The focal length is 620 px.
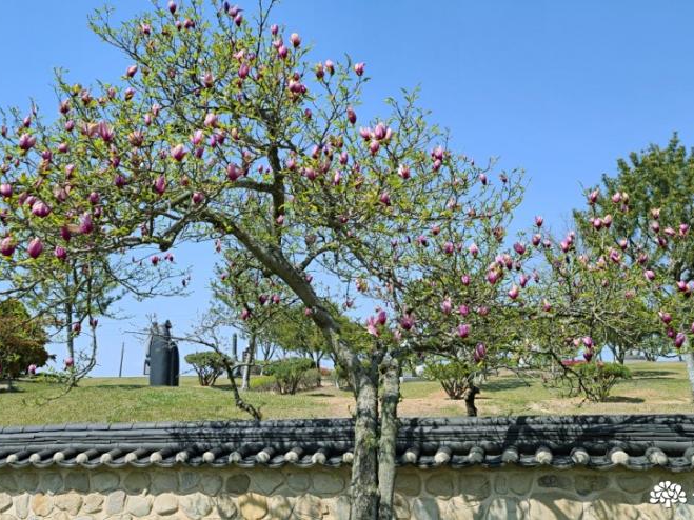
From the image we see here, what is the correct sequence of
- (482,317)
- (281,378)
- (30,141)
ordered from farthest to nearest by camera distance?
(281,378) → (482,317) → (30,141)

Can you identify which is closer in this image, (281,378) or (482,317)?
(482,317)

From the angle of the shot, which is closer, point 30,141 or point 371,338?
point 30,141

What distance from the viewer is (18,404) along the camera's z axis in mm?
15831

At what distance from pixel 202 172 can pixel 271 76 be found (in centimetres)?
125

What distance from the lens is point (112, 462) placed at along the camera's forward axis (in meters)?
6.57

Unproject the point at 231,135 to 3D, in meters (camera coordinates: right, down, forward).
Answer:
(-1.08, -1.16, 5.77)

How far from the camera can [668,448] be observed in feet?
19.0

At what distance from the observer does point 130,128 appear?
5751mm

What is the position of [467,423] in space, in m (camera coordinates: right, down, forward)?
(1.20, 1.65, 6.37)

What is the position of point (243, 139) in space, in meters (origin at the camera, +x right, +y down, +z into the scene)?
(-0.99, -1.16, 5.96)

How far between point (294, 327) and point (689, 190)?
1825 centimetres

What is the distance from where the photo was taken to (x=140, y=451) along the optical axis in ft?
22.0

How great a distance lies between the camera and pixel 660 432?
596cm

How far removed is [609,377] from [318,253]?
16.2 m

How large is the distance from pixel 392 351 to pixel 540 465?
5.77 ft

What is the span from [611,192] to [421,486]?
67.1ft

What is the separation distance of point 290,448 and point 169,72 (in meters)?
4.16

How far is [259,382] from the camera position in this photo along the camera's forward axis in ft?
82.6

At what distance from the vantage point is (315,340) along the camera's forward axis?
9.44 m

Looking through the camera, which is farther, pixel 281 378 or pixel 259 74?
pixel 281 378

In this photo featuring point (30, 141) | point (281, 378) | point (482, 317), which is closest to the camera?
point (30, 141)

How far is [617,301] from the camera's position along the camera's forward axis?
18.7 ft
